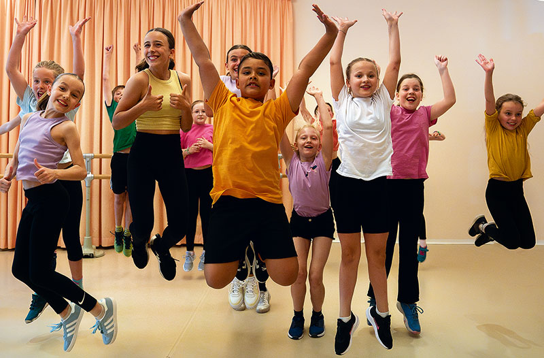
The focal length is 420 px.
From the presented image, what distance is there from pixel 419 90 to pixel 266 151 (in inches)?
51.0

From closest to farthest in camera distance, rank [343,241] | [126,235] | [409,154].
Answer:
1. [343,241]
2. [409,154]
3. [126,235]

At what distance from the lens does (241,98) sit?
6.57 feet

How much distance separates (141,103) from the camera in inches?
85.0

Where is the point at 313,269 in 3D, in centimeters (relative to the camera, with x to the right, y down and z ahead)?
(24, 52, 247)

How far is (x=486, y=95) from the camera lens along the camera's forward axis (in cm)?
294

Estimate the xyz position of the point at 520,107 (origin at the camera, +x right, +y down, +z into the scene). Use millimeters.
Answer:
(1746, -499, 2984)

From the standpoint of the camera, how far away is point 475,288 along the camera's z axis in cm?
335

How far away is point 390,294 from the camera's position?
10.7 feet

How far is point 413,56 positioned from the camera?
5324mm

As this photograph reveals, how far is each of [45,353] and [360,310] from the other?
1.93m

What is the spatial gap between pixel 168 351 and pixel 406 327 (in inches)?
53.9

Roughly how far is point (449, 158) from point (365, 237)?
3738 mm

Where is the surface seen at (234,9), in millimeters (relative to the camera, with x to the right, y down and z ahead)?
(-449, -2046, 5145)

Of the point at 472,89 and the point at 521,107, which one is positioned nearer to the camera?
the point at 521,107

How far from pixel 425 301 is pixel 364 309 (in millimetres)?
489

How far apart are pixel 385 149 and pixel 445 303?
4.97 feet

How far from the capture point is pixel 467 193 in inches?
213

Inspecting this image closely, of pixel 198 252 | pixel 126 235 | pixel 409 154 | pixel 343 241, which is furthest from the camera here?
pixel 198 252

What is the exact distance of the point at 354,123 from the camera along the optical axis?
2.20m

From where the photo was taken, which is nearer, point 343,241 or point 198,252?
point 343,241

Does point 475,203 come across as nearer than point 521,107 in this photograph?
No

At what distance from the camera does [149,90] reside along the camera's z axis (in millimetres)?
2170
